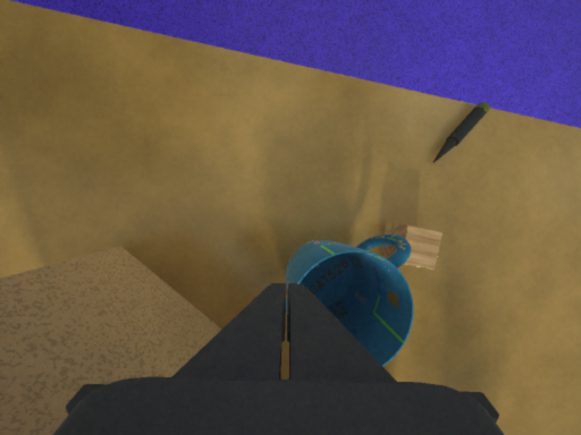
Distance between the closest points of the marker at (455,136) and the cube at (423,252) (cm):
7 cm
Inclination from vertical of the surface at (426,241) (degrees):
90°
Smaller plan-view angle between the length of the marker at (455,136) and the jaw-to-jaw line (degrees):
49°
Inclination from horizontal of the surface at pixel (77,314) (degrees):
90°
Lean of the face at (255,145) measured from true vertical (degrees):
90°
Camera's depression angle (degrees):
83°
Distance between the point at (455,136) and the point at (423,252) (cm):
13 cm
